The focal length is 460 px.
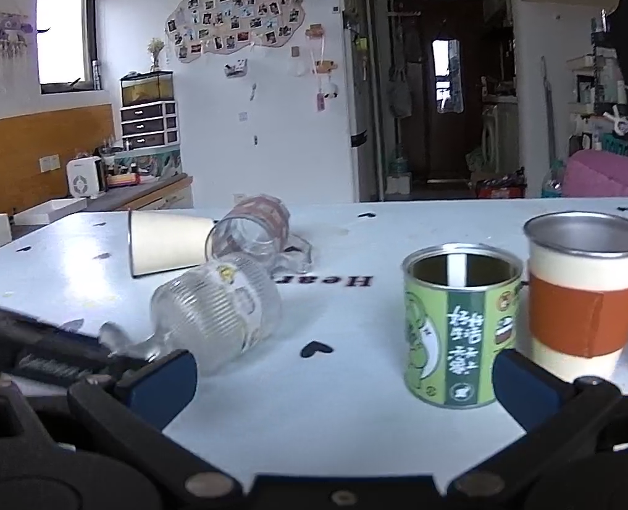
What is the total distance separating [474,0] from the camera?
12.646ft

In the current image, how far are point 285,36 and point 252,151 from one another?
73.2 cm

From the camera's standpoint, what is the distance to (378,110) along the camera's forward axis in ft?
12.428

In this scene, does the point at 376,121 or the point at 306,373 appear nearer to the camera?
the point at 306,373

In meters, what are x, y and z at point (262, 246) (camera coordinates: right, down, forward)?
(-0.053, -0.009, 0.472)

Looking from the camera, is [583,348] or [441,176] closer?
[583,348]

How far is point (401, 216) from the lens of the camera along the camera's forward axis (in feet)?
2.191

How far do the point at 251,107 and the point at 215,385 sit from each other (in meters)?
2.575

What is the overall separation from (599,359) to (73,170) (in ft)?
8.758

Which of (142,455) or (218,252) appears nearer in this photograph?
(142,455)

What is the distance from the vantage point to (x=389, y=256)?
1.702 ft

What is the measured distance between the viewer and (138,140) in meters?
2.693

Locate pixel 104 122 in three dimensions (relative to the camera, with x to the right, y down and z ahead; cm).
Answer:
(-144.7, -88.8, 282.4)

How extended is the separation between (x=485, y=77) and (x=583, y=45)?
7.223ft

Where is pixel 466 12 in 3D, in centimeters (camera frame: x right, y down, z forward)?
(148.0, -241.2, 392.4)

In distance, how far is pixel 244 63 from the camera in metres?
2.586

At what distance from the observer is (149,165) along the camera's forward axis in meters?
2.654

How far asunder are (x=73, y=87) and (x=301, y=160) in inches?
63.03

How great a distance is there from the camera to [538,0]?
195.7cm

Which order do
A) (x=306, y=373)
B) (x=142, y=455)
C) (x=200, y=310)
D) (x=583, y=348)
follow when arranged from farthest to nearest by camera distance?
(x=306, y=373) > (x=200, y=310) > (x=583, y=348) > (x=142, y=455)

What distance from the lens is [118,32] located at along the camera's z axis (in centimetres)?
268.9

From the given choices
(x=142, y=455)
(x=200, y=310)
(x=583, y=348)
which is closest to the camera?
(x=142, y=455)

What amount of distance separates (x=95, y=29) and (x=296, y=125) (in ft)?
5.478
